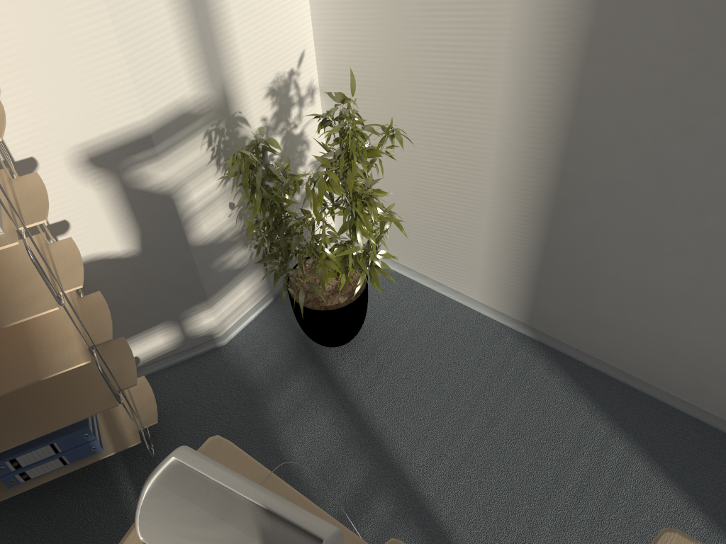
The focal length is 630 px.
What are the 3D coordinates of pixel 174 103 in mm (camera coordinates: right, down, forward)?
(-607, -541, 2019)

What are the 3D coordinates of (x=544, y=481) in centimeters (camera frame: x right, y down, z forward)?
(65, 74, 223)

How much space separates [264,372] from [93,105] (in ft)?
4.11

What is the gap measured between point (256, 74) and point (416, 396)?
137 cm

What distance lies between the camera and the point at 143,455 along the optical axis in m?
2.39

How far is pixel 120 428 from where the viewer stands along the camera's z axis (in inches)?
91.3

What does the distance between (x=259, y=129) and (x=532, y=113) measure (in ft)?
2.92

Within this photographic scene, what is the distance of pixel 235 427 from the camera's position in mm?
2448

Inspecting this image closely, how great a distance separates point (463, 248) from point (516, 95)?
77cm

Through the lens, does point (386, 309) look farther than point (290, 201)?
Yes

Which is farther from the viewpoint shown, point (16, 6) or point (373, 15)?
point (373, 15)

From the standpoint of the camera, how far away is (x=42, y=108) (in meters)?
1.79

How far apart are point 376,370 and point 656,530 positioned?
1149 mm

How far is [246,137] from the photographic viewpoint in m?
2.35

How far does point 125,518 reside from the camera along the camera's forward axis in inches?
87.4

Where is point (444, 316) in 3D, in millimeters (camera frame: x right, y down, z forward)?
(362, 196, 2782)

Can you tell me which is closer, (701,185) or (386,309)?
(701,185)

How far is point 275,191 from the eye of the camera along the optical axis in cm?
222

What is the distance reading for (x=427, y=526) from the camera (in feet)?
7.03

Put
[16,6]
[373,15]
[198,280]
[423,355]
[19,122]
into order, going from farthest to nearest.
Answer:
[423,355] > [198,280] > [373,15] > [19,122] > [16,6]

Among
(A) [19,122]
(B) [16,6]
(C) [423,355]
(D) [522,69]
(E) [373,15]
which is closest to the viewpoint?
(B) [16,6]

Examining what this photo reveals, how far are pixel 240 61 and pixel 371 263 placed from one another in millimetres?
846

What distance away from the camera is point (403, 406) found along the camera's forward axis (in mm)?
2472
